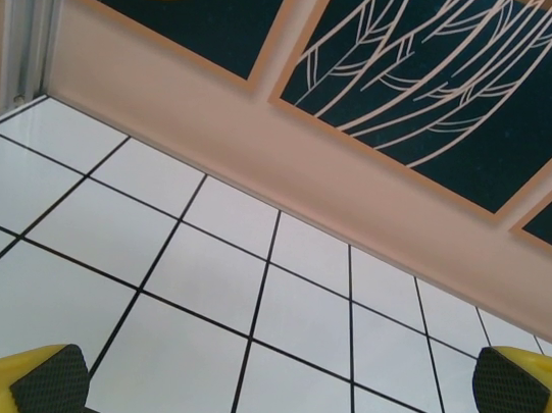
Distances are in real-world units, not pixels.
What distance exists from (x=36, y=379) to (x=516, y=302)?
25.06 inches

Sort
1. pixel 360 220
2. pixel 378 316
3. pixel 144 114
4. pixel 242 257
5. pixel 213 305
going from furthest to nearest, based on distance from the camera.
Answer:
pixel 360 220 > pixel 144 114 > pixel 378 316 > pixel 242 257 > pixel 213 305

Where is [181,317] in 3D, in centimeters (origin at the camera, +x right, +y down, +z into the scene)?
(-7.6, 8.9, 32.1)

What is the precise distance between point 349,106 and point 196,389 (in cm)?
33.3

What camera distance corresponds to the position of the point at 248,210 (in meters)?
0.471

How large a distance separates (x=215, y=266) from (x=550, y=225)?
424 millimetres

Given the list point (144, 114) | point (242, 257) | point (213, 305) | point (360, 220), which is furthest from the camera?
point (360, 220)

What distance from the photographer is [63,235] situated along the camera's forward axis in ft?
1.082

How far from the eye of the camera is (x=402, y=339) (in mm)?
423

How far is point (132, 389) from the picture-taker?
262 mm

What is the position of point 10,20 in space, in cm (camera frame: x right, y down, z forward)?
(-26.9, -18.8, 41.0)

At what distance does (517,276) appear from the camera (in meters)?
0.549

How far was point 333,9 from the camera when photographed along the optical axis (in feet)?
1.351

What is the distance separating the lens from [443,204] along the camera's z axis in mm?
508

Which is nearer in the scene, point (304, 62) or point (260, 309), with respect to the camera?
point (260, 309)

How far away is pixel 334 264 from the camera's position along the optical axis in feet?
1.537

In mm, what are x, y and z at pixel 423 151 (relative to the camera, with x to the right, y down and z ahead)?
(174, -65, 476)

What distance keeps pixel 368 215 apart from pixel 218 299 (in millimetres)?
256

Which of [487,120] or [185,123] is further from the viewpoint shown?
[185,123]

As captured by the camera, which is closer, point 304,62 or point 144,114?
point 304,62

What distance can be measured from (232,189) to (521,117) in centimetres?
33.4

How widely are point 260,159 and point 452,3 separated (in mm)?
262

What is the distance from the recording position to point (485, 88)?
431 millimetres
